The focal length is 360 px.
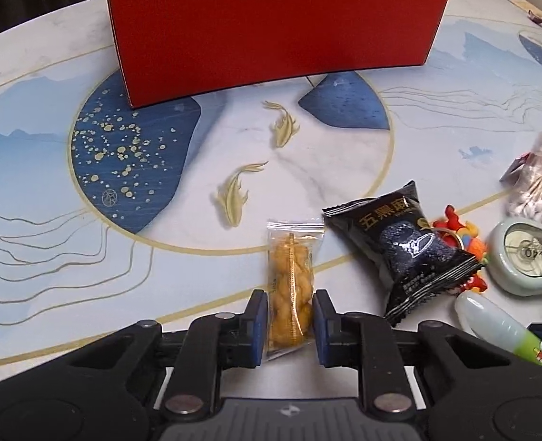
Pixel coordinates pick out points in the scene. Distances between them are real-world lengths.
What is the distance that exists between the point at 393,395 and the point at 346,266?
12.1 cm

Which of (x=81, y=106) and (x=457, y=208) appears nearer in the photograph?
(x=457, y=208)

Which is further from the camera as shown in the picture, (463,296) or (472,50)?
(472,50)

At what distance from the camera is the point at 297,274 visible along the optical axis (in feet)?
0.490

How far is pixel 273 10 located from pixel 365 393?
23.0cm

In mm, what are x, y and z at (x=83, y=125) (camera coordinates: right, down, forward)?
(-141, -70, 232)

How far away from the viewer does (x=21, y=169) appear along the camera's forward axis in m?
0.206

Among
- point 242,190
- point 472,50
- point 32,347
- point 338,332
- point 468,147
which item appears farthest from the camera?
point 472,50

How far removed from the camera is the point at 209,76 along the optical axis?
243 millimetres

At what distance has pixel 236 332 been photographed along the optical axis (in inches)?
4.04

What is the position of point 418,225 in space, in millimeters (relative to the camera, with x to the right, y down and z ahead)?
(69, 3, 157)

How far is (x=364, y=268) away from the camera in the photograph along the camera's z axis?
0.180 meters

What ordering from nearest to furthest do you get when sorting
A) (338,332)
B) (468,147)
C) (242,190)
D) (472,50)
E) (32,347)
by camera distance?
(338,332)
(32,347)
(242,190)
(468,147)
(472,50)

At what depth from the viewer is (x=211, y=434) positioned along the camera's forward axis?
0.052 metres

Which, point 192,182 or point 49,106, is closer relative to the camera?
point 192,182

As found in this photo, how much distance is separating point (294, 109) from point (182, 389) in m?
0.218

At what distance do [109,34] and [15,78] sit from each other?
0.370 ft

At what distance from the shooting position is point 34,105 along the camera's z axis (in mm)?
246

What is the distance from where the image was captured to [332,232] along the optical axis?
7.54 inches

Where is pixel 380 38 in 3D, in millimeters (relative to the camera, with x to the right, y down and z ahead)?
(91, -153, 261)

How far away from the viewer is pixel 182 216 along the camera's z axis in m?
0.193

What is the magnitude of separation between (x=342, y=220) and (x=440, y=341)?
0.356 ft

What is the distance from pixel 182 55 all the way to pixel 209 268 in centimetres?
14.5
